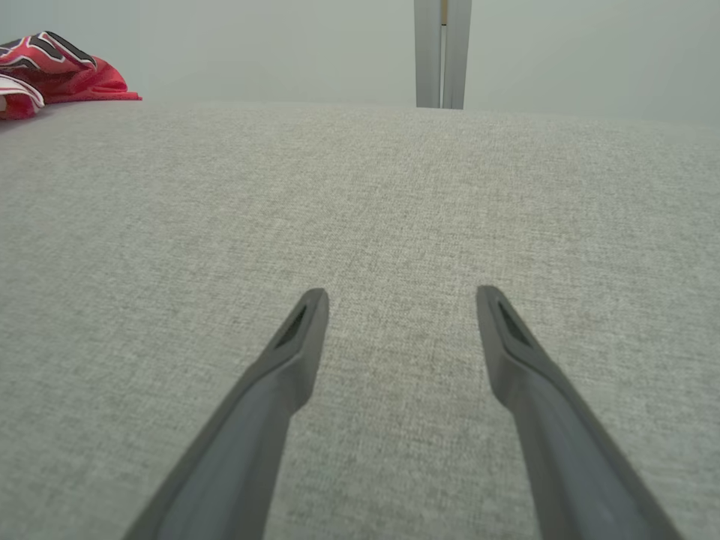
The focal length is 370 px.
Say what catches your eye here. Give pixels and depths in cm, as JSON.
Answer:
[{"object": "garment", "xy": [7, 68], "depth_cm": 34.8}]

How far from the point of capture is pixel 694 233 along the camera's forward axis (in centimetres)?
14.3

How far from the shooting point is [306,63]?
586 millimetres

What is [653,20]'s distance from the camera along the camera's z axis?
1.322 ft

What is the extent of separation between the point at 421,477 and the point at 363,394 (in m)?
0.028

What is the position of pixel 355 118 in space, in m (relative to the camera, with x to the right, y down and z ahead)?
(-0.003, -0.109, 0.266)

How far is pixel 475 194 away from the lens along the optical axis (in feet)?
0.582

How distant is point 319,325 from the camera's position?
0.098 meters

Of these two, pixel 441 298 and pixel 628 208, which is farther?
pixel 628 208

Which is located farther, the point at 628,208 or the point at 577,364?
the point at 628,208

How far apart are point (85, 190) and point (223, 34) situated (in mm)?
506

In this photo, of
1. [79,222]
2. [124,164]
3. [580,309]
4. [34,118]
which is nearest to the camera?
[580,309]

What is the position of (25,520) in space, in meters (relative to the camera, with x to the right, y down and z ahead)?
(-0.090, 0.067, 0.101)

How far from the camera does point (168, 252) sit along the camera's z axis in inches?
6.65

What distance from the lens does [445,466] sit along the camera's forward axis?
9.5 centimetres

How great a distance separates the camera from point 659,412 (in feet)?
0.316

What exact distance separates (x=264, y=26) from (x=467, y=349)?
2.060 feet

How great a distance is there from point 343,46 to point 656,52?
42.0 centimetres
